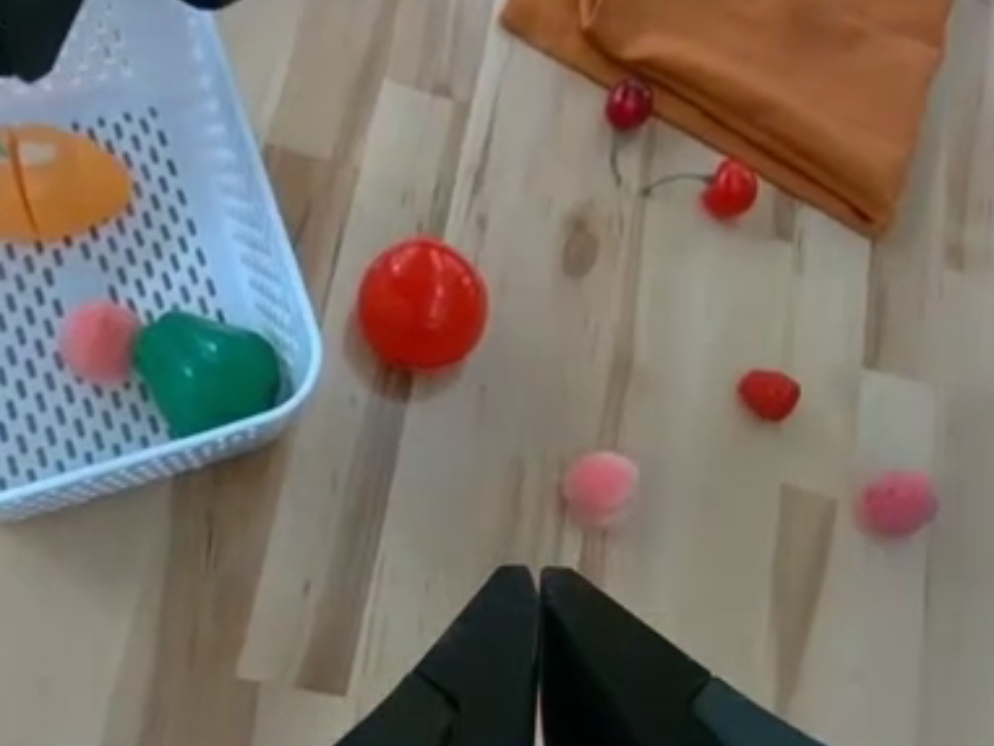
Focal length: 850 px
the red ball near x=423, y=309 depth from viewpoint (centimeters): 34.2
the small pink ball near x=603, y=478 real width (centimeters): 3.1
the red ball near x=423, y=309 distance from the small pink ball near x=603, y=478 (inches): 4.1
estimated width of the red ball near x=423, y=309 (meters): 0.053
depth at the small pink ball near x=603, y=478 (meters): 0.360
